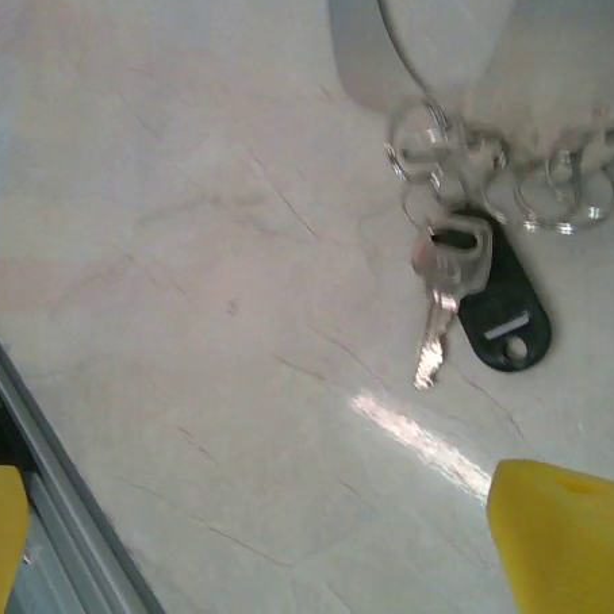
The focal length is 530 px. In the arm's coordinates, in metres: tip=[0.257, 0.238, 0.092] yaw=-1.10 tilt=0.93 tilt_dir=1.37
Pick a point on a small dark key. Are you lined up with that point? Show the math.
Small dark key: pixel (503, 319)
Where the gripper would land if it went straight down: (470, 425)
Offset right in the picture ≈ 0.012 m
Offset up in the picture ≈ 0.030 m
Picture right, in the arm's axes = (cos(yaw), sin(yaw)) = (cos(-1.10), sin(-1.10)) = (0.454, -0.891)
Picture up, in the arm's axes = (-sin(yaw), cos(yaw)) = (0.891, 0.454)
Move = offset right × picture right + offset up × picture up = 0.012 × (0.454, -0.891) + 0.030 × (0.891, 0.454) = (0.032, 0.003) m
New position = tip + move = (0.257, 0.238) + (0.032, 0.003) = (0.289, 0.241) m
Length of the move = √(0.032² + 0.003²) = 0.032 m
Lined up (within 0.02 m)? 0.032 ≥ 0.02, so no
